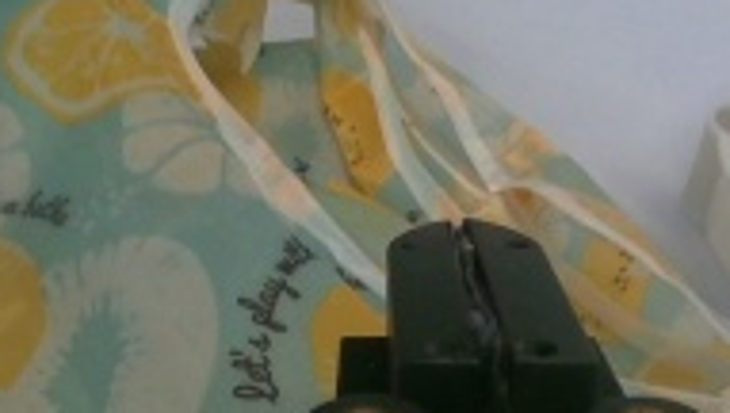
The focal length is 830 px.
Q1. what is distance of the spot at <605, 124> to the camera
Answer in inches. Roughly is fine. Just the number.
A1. 12

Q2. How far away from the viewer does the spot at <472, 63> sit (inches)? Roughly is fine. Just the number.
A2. 13

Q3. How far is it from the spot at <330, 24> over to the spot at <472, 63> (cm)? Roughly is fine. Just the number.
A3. 8

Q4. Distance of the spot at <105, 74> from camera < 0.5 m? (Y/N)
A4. Y.

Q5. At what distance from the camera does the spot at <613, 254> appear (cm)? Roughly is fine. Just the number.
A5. 23

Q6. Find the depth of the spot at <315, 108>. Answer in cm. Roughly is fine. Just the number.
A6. 25

